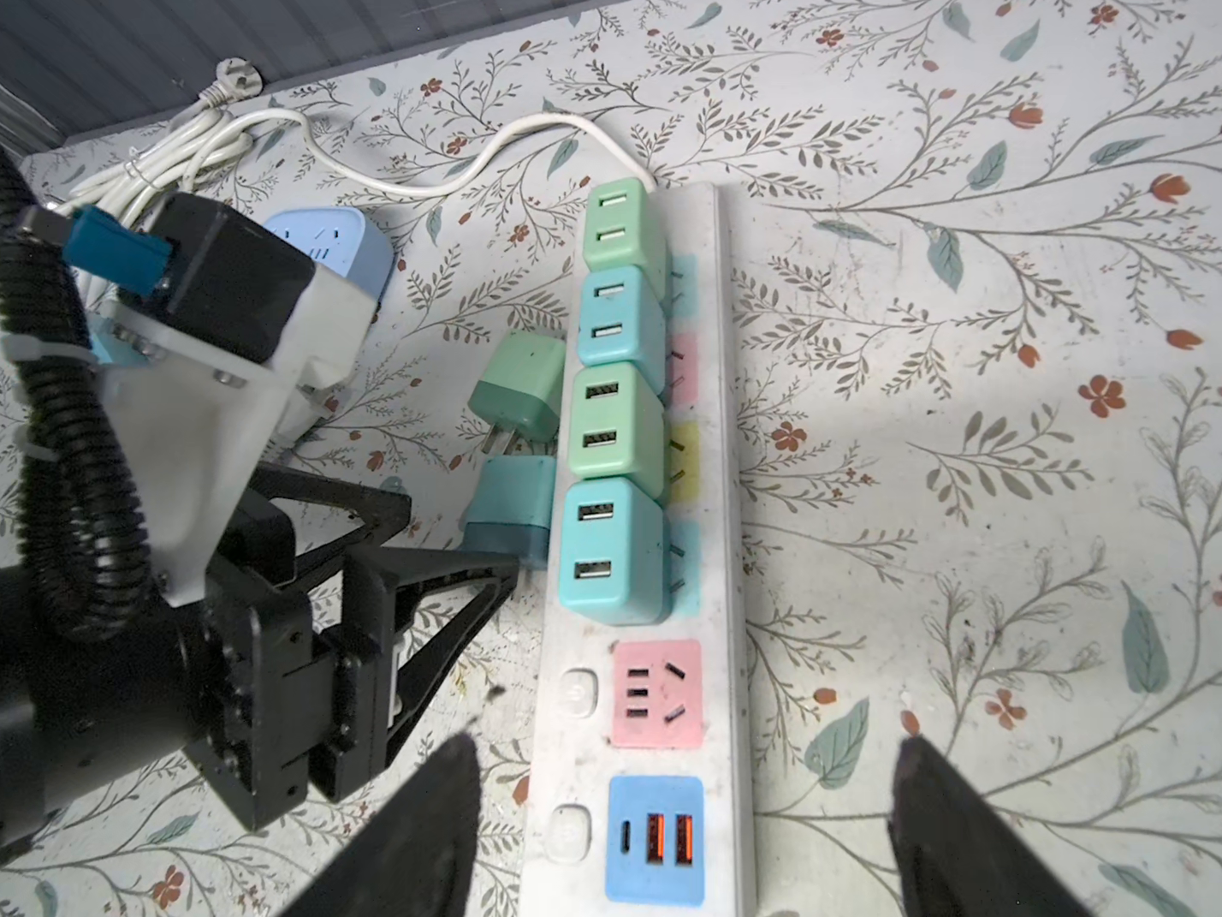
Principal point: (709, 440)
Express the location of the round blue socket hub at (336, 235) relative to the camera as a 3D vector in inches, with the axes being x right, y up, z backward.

-8.5, 4.6, -14.1

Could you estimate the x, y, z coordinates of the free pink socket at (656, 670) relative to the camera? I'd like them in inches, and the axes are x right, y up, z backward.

-0.4, -3.2, -8.3

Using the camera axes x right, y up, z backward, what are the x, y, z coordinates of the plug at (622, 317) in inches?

-1.0, 1.7, -8.6

